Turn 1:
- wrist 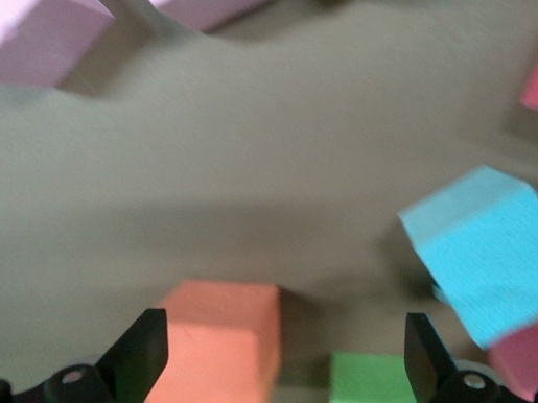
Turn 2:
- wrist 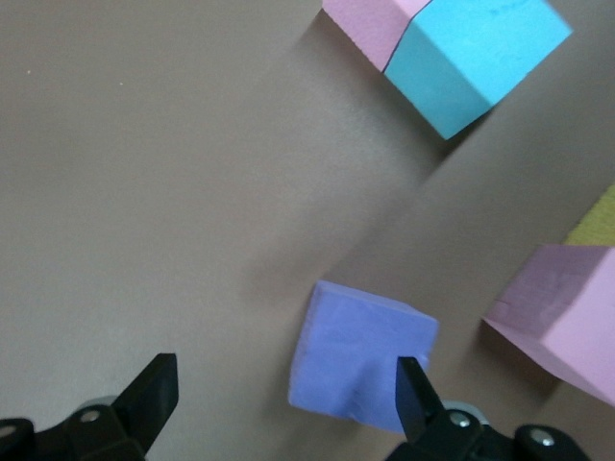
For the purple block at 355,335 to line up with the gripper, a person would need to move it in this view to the left.
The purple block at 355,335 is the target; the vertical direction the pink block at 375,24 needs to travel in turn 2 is down.
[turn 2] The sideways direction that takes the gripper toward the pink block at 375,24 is right.
